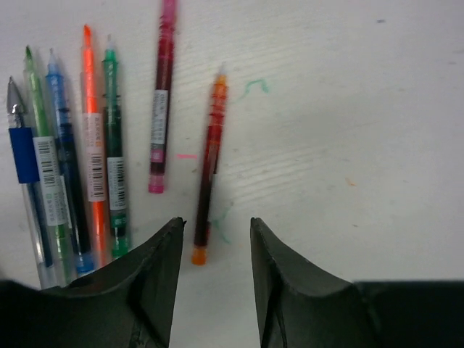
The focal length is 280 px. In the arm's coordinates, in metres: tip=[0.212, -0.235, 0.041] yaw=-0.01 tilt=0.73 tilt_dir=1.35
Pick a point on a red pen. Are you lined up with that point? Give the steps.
Red pen: at (220, 90)
Going straight down, the gripper lands at: (213, 208)
Offset right in the picture ≈ 0.004 m
Offset up in the picture ≈ 0.072 m
Picture right, in the arm's axes = (cos(yaw), sin(yaw)) = (cos(-0.01), sin(-0.01)) = (1.000, -0.010)
Picture up, in the arm's axes = (-sin(yaw), cos(yaw)) = (0.010, 1.000)
Move = offset right × picture right + offset up × picture up = 0.004 × (1.000, -0.010) + 0.072 × (0.010, 1.000) = (0.005, 0.072) m
New position = tip + move = (0.212, -0.235) + (0.005, 0.072) = (0.217, -0.163) m
Distance to move = √(0.005² + 0.072²) = 0.072 m
Lined up (within 0.02 m)? 0.072 ≥ 0.02, so no
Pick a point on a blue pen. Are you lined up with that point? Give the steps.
Blue pen: at (55, 80)
Going straight down, the gripper lands at: (213, 208)
Offset right in the picture ≈ -0.084 m
Offset up in the picture ≈ 0.073 m
Picture right, in the arm's axes = (cos(yaw), sin(yaw)) = (cos(-0.01), sin(-0.01)) = (1.000, -0.010)
Picture up, in the arm's axes = (-sin(yaw), cos(yaw)) = (0.010, 1.000)
Move = offset right × picture right + offset up × picture up = -0.084 × (1.000, -0.010) + 0.073 × (0.010, 1.000) = (-0.083, 0.074) m
New position = tip + move = (0.212, -0.235) + (-0.083, 0.074) = (0.129, -0.161) m
Distance to move = √((-0.083)² + 0.074²) = 0.111 m
Lined up (within 0.02 m)? 0.111 ≥ 0.02, so no
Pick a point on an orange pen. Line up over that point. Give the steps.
Orange pen: at (92, 117)
Going straight down, the gripper lands at: (213, 208)
Offset right in the picture ≈ -0.066 m
Offset up in the picture ≈ 0.054 m
Picture right, in the arm's axes = (cos(yaw), sin(yaw)) = (cos(-0.01), sin(-0.01)) = (1.000, -0.010)
Picture up, in the arm's axes = (-sin(yaw), cos(yaw)) = (0.010, 1.000)
Move = offset right × picture right + offset up × picture up = -0.066 × (1.000, -0.010) + 0.054 × (0.010, 1.000) = (-0.065, 0.055) m
New position = tip + move = (0.212, -0.235) + (-0.065, 0.055) = (0.147, -0.180) m
Distance to move = √((-0.065)² + 0.055²) = 0.085 m
Lined up before moving (within 0.02 m)? 0.085 ≥ 0.02, so no
